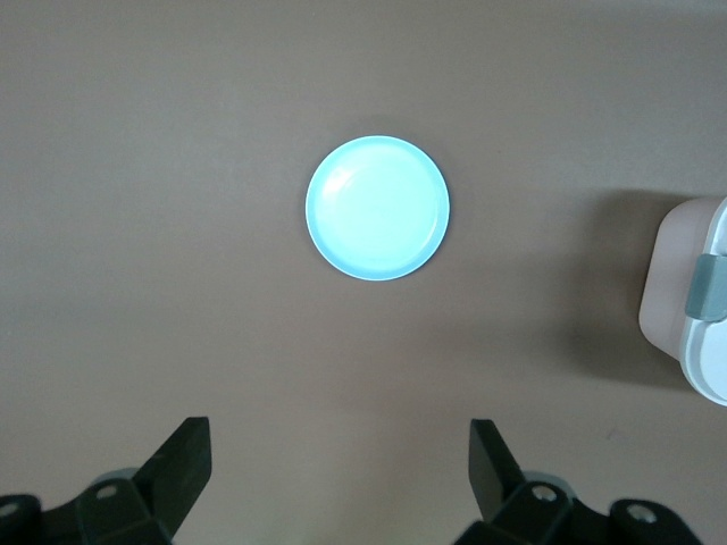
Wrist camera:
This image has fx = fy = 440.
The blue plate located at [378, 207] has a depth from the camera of 58 centimeters.
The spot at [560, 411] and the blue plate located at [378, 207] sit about 38 centimeters from each other.
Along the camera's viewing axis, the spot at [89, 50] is 58 centimeters out.
